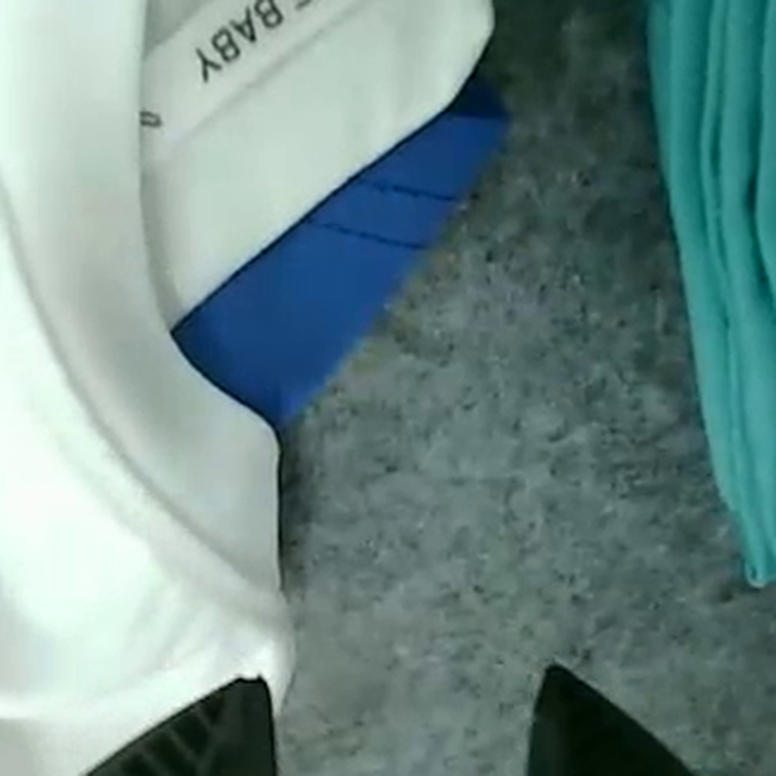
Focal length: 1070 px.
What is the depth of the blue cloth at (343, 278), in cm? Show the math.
True size ≈ 4.7 cm
Endpoints: (220, 384), (497, 147)
Apparent size = √((497 − 220)² + (384 − 147)²) = 365 px
Distance = focal length × true size / apparent size = 1070 × 4.7 / 365 = 13.8 cm
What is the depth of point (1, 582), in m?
0.136
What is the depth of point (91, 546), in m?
0.133
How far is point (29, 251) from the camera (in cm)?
12.4
